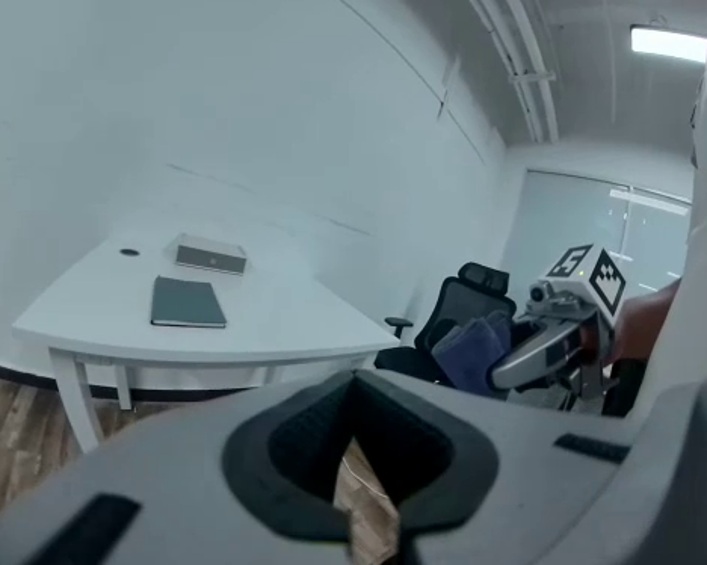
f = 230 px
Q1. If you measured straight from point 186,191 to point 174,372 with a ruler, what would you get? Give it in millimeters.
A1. 813 millimeters

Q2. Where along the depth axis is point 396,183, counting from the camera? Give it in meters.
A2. 1.34 meters

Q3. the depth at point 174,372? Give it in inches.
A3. 34 inches

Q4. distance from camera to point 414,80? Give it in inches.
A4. 45 inches

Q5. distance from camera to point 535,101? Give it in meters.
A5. 1.50 meters

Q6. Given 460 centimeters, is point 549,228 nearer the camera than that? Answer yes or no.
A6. yes

